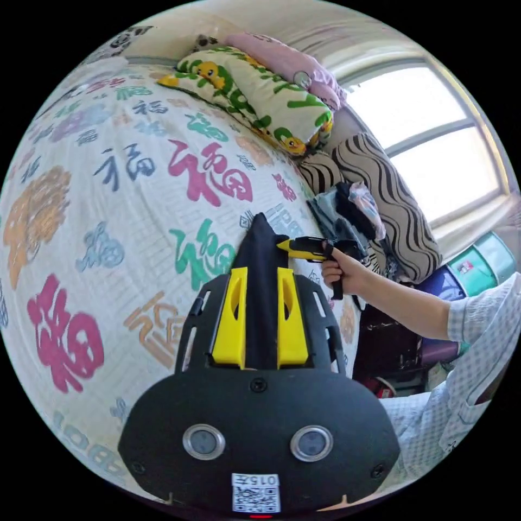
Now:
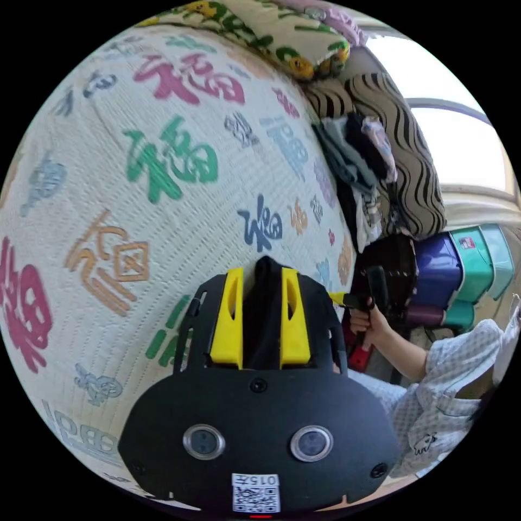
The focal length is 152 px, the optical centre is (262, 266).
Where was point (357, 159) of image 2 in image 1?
[348, 227]
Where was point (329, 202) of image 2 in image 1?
hidden
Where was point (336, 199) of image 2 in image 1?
hidden
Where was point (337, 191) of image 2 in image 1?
hidden
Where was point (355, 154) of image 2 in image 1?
[346, 223]
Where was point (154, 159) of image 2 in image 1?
[194, 257]
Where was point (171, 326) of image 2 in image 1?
hidden
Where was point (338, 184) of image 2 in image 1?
hidden
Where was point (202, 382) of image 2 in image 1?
on the gripper
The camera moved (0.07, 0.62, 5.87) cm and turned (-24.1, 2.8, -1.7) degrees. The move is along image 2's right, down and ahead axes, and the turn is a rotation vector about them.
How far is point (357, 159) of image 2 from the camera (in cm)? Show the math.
Same point in image 1: (348, 227)
Lens distortion: too large to triangulate
Depth by eye ≈ 33.2 cm
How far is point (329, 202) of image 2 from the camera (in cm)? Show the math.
Same point in image 1: hidden, so can't triangulate
Depth by eye ≈ 33.3 cm
